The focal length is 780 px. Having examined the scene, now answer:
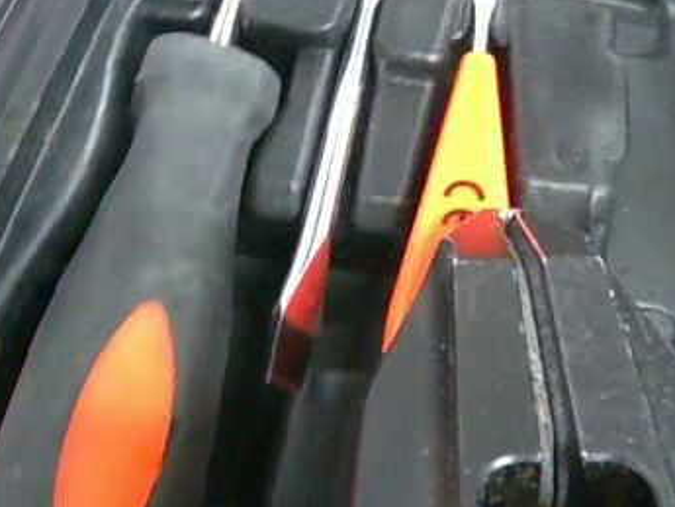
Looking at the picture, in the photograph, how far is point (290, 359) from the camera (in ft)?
0.346

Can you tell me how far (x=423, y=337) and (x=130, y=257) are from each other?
0.153 ft

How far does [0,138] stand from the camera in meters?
0.108

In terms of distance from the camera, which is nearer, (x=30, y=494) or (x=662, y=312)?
(x=30, y=494)

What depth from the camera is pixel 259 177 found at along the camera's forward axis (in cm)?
11.8

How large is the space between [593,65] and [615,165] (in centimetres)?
1.9

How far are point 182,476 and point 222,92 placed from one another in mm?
54

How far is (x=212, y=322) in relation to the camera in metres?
0.101

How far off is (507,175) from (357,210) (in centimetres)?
2.3

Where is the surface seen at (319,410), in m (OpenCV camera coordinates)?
(-0.002, 0.020, 0.105)

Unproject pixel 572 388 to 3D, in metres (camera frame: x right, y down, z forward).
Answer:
(0.019, 0.011, 0.062)

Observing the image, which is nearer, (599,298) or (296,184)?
(599,298)

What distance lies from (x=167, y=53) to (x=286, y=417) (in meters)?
0.055

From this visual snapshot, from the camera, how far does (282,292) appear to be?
108mm

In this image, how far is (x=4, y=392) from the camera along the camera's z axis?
0.103 meters

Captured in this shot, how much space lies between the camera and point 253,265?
0.381 ft

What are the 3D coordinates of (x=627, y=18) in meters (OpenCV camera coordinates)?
(0.059, -0.048, 0.149)

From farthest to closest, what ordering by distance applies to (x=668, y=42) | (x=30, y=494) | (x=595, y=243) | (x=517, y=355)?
(x=668, y=42), (x=595, y=243), (x=30, y=494), (x=517, y=355)

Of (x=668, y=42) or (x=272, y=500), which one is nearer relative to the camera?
(x=272, y=500)

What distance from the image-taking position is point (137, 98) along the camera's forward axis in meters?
0.115

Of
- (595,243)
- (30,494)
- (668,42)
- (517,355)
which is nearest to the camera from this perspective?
(517,355)

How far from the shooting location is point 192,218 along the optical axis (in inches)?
4.20

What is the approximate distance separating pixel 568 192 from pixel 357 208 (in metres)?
0.032
